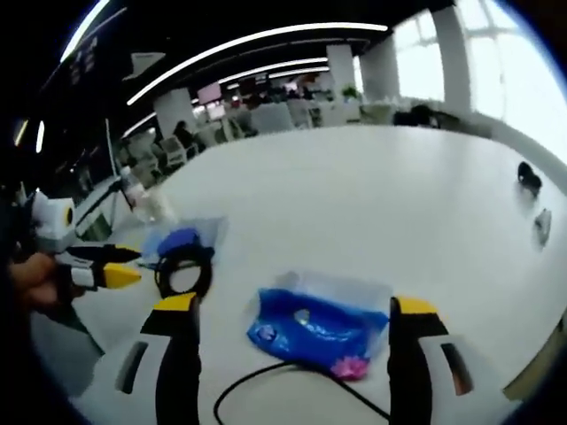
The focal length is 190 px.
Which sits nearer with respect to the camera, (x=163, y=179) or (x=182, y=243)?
(x=182, y=243)

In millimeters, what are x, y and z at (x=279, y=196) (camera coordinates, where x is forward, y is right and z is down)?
(414, -28, -43)

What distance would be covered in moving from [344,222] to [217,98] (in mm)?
3560

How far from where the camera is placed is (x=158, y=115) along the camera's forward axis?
11.806 ft

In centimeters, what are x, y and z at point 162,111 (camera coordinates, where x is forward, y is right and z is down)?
(358.9, -351.1, -283.4)

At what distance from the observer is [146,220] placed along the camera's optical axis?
428 millimetres

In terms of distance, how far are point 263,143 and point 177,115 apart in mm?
4747

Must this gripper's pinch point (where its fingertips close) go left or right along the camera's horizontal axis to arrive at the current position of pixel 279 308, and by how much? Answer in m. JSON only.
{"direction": "left", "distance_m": 0.024}

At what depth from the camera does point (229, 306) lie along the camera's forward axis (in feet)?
0.69

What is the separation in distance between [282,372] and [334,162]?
1.681ft

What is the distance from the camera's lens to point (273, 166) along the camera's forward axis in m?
0.57

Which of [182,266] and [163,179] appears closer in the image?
[182,266]

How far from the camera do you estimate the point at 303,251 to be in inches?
10.77

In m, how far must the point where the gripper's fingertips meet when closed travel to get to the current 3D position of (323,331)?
0.06

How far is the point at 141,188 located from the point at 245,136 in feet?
7.72

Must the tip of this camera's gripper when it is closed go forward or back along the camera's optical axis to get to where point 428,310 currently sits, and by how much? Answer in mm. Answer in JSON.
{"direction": "back", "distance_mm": 60}

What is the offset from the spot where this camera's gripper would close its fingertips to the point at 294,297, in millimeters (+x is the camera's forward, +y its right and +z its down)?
(44, -9, 24)

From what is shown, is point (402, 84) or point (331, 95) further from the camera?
point (331, 95)

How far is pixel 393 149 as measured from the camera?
567mm

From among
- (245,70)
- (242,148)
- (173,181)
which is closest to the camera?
(173,181)

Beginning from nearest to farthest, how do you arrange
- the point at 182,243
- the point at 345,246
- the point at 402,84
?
the point at 345,246, the point at 182,243, the point at 402,84

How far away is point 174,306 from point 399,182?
1.488ft

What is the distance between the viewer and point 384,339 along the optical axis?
0.15m

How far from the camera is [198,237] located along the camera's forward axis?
0.31m

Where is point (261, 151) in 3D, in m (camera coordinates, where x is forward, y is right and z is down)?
(0.737, -0.125, -0.263)

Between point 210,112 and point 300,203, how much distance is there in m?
3.62

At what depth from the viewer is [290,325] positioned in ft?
0.55
